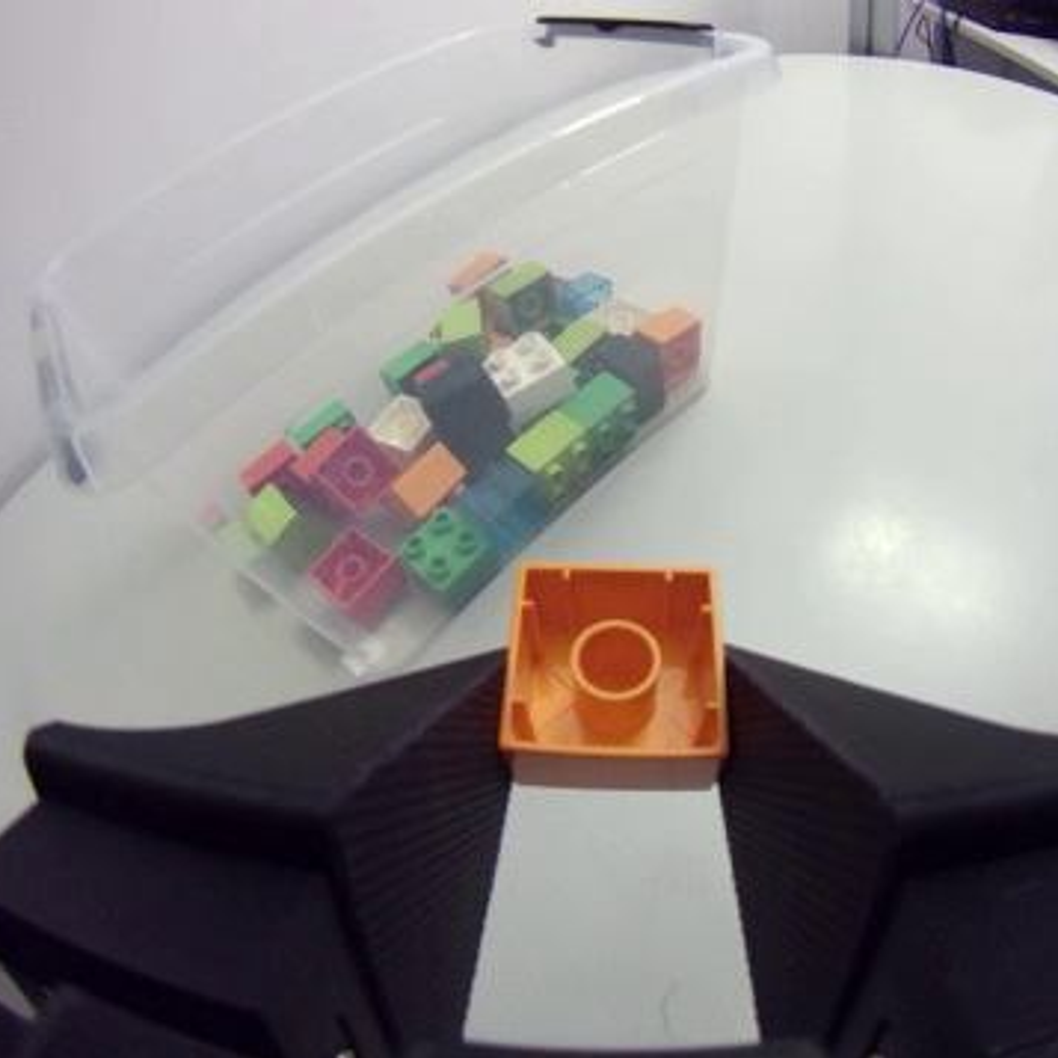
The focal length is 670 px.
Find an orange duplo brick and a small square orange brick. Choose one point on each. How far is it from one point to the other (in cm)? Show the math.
Orange duplo brick: pixel (425, 484), depth ≈ 22.6 cm
Small square orange brick: pixel (671, 330), depth ≈ 29.3 cm
Gap in the image plane ≈ 11.4 cm
Depth gap = 29.3 − 22.6 = 6.7 cm
Total distance = √(gap in the image plane² + depth gap²) = √(11.4² + 6.7²) = 13.2 cm
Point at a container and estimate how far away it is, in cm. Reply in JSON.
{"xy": [380, 330], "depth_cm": 17.0}
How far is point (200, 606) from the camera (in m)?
0.30
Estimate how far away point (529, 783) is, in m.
0.10
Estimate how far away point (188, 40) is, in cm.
36.0
